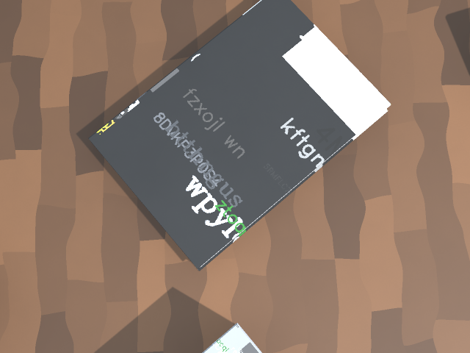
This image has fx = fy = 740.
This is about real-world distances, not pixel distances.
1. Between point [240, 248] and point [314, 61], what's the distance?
~14.0 centimetres
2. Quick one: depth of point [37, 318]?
~49.6 centimetres
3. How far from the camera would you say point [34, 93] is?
~53.5 centimetres
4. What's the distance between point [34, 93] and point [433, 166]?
~28.7 centimetres
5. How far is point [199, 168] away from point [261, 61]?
~8.8 centimetres
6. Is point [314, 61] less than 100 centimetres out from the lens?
yes
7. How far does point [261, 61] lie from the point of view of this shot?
~52.0 centimetres
